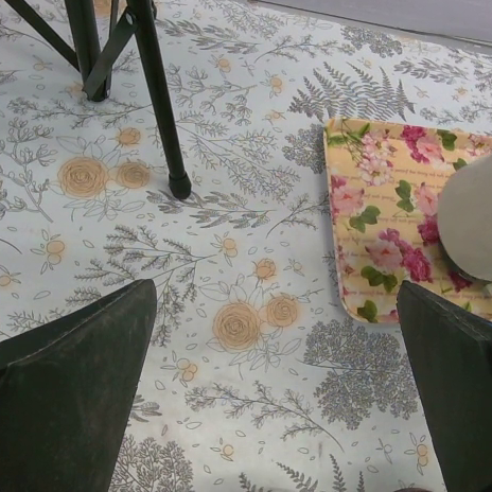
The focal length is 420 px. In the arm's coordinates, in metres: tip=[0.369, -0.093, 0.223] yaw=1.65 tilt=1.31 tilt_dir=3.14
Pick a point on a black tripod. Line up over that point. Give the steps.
Black tripod: at (135, 15)
Going straight down, the gripper lands at: (206, 364)
Gap right in the image ~ -0.074 m
Gap up in the image ~ 0.168 m
Image right, in the arm's axes = (cos(yaw), sin(yaw)) = (cos(1.65), sin(1.65)) = (-0.079, 0.997)
Image up, in the arm's axes = (-sin(yaw), cos(yaw)) = (-0.997, -0.079)
Move = gap right * image right + gap up * image up = -0.074 * (-0.079, 0.997) + 0.168 * (-0.997, -0.079) = (-0.162, -0.087) m
Goal = tip + move = (0.369, -0.093) + (-0.162, -0.087) = (0.207, -0.180) m
Length of the move = sqrt((-0.162)**2 + (-0.087)**2) = 0.184 m
Lined up already (within 0.02 m)? 0.184 >= 0.02, so no
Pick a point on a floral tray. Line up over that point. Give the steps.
Floral tray: at (389, 171)
Going straight down, the gripper lands at: (206, 364)
Gap right in the image ~ 0.174 m
Gap up in the image ~ 0.202 m
Image right, in the arm's axes = (cos(yaw), sin(yaw)) = (cos(1.65), sin(1.65)) = (-0.079, 0.997)
Image up, in the arm's axes = (-sin(yaw), cos(yaw)) = (-0.997, -0.079)
Move = gap right * image right + gap up * image up = 0.174 * (-0.079, 0.997) + 0.202 * (-0.997, -0.079) = (-0.215, 0.158) m
Goal = tip + move = (0.369, -0.093) + (-0.215, 0.158) = (0.154, 0.065) m
Length of the move = sqrt((-0.215)**2 + 0.158**2) = 0.267 m
Lined up already (within 0.02 m)? 0.267 >= 0.02, so no
